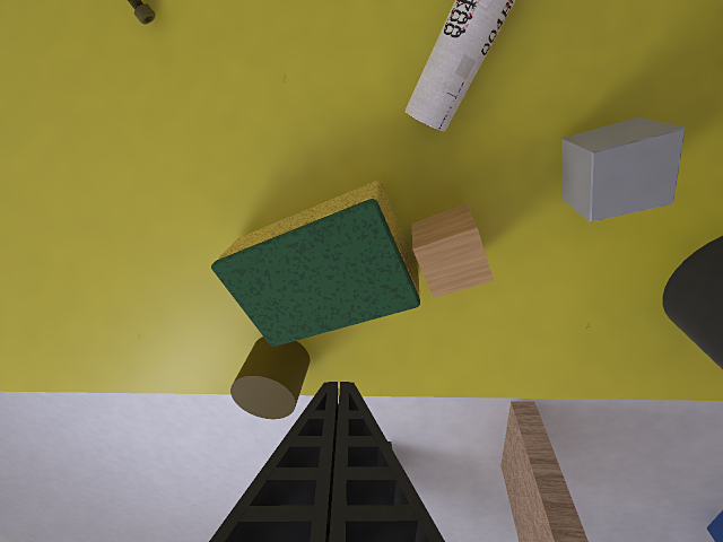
### Depth to the cube @ (x=621, y=167), please. In millimetres, please. A rough figure will do. Tell me briefly.
The depth at the cube @ (x=621, y=167) is 133 millimeters.

### What distance separates the surface at (x=211, y=464) from the camera, in millimetres? A rough figure will do. Answer in a sentence.
The camera sees the surface at (x=211, y=464) at a depth of 2049 millimeters.

### How far is the cylinder @ (x=271, y=379) from where the picture was taken, in millimetres? A rough figure will do. Tell me briefly.
Measured from the camera, the cylinder @ (x=271, y=379) is 217 millimeters away.

